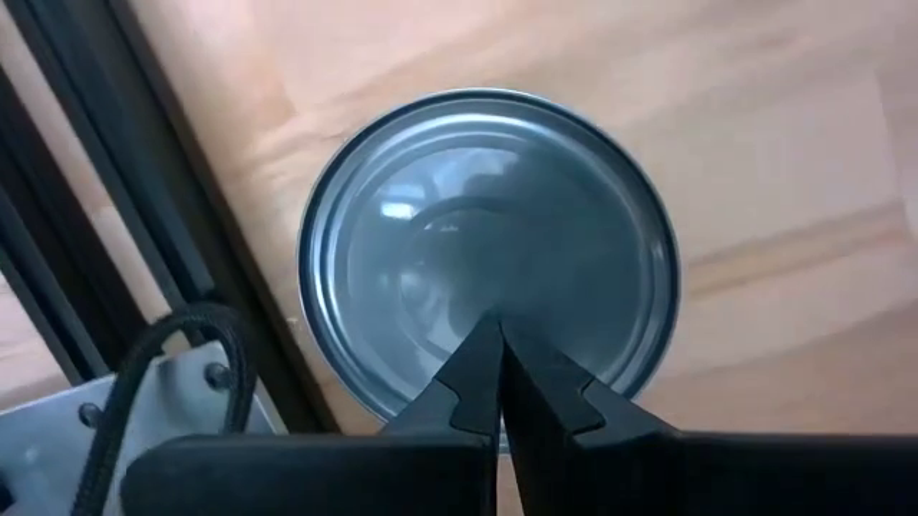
Query: Sideways, where's the silver tin at [488, 215] compared to the fingertips?
Result: Left by 4 millimetres
Query: Is the silver tin at [488, 215] beyond where the jaws end up after a 30 millimetres advance along their pointing direction?
Result: Nope
Query: How far should the hand move laterally to line up with the black frame rail at [132, 165]?
Result: Left by 101 millimetres
Query: how far ahead along the gripper direction is the black frame rail at [132, 165]
Result: Approximately 31 millimetres
